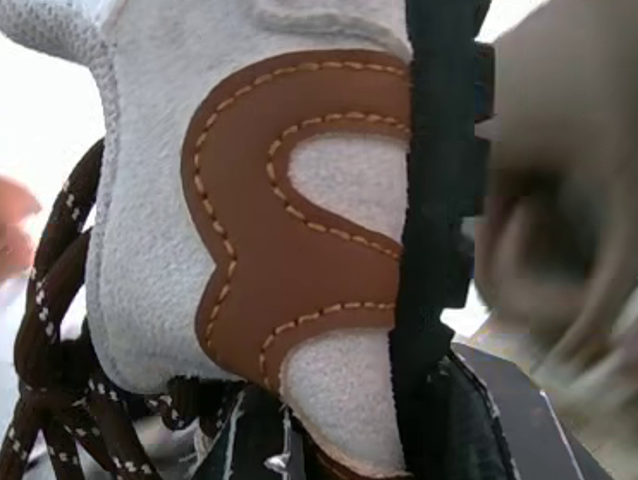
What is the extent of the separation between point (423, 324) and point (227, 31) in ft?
0.13

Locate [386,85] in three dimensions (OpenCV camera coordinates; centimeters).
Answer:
(0.7, -1.7, 7.8)

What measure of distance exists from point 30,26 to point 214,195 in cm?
3.2

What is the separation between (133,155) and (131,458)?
46 mm

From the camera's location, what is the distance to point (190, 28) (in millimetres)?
78

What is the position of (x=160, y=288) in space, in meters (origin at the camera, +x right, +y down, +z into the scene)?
(-0.019, 0.006, 0.078)

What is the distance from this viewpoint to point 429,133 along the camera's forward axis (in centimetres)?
8.0

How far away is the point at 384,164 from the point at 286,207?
1.2 cm

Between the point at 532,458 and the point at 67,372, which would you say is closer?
the point at 532,458

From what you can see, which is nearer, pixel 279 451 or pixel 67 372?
pixel 279 451

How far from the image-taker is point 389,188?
78 millimetres

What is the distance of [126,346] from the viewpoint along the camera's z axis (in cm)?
8.2

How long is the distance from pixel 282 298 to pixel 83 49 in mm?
37

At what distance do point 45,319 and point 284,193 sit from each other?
0.05 metres

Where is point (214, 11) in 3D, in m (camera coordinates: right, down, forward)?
(-0.012, -0.025, 0.077)

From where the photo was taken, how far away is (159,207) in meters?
0.08

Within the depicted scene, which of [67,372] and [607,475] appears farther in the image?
[67,372]

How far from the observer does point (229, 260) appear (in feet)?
0.25

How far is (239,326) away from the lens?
7.5cm

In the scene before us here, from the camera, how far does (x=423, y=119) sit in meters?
0.08

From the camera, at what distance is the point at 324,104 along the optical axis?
75mm
